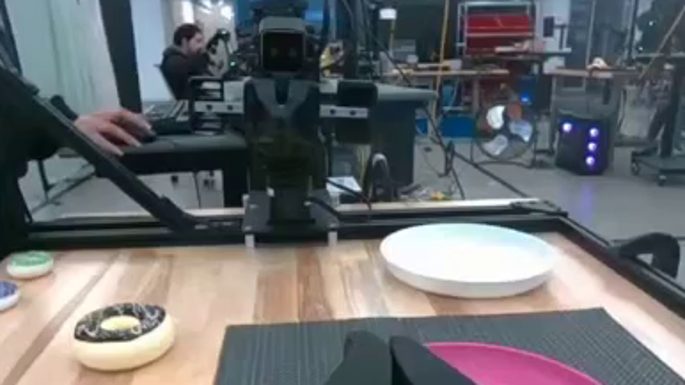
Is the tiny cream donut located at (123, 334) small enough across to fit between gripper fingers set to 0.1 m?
yes

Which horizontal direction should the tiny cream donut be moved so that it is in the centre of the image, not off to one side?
right

